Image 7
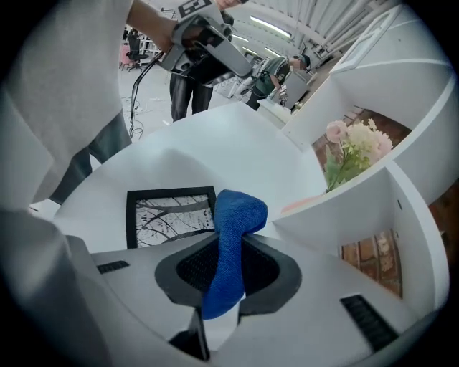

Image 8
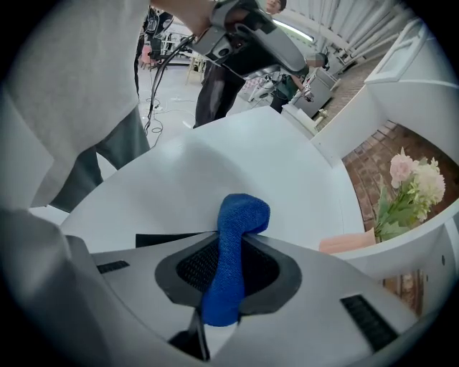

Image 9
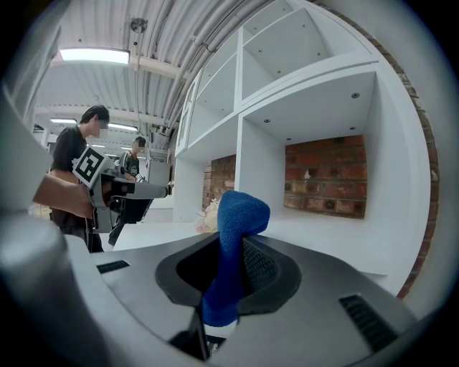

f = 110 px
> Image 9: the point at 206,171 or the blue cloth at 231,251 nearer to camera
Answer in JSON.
{"result": "blue cloth at 231,251"}
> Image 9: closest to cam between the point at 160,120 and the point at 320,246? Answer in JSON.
{"result": "point at 320,246"}
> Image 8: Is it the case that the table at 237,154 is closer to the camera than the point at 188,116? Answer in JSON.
{"result": true}
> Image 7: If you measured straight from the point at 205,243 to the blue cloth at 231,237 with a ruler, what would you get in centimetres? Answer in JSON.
{"result_cm": 2.7}
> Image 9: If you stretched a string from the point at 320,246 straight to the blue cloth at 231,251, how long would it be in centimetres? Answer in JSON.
{"result_cm": 13.1}
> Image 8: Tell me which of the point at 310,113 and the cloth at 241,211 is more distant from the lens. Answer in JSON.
{"result": "point at 310,113"}
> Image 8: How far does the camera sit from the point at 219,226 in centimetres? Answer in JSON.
{"result_cm": 10.3}
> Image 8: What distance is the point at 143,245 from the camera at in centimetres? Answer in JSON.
{"result_cm": 8.9}
